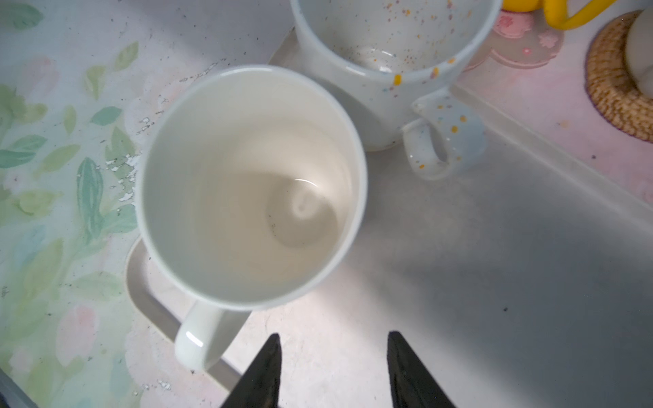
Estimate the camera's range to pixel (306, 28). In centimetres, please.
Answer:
9.2 cm
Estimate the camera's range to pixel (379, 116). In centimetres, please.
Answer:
11.1 cm
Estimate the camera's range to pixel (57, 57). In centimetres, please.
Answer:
21.0 cm
